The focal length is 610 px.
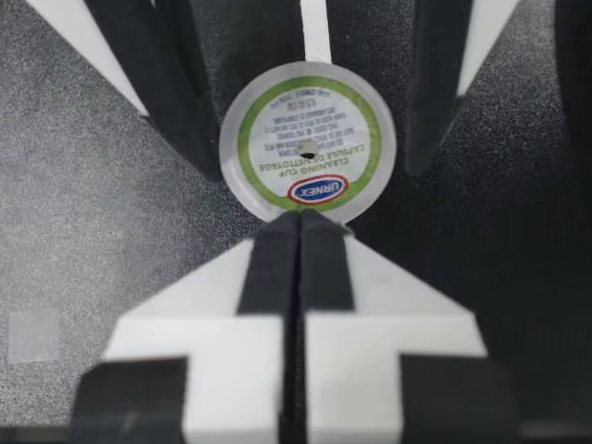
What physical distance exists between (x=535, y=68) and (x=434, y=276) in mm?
83

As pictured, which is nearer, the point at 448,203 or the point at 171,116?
the point at 171,116

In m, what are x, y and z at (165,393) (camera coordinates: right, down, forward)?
(-0.013, 0.017, 0.060)

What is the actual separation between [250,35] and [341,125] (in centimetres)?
8.3

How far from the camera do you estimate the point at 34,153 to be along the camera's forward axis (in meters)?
0.216

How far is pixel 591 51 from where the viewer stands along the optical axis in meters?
0.212

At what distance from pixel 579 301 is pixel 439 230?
1.89 inches

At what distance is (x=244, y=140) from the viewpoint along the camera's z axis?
158mm

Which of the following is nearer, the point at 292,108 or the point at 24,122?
the point at 292,108

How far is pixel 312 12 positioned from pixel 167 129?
0.113m

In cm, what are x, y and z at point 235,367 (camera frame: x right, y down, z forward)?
(-0.6, 1.5, 6.4)

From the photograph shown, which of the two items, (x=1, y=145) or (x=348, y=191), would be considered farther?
(x=1, y=145)

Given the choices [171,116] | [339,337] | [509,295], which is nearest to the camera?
[339,337]

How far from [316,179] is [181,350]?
0.095 m

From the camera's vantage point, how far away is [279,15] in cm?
22.3

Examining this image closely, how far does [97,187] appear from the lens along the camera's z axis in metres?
0.211

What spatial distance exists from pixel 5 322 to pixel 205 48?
0.387 feet

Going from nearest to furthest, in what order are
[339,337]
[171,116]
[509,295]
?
[339,337], [171,116], [509,295]

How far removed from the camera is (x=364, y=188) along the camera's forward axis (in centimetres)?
15.5

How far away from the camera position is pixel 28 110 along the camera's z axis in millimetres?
221

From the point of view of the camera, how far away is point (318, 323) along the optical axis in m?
0.070

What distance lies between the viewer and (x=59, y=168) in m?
0.214

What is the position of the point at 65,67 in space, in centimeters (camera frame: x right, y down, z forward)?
(-8.4, -5.7, 22.3)
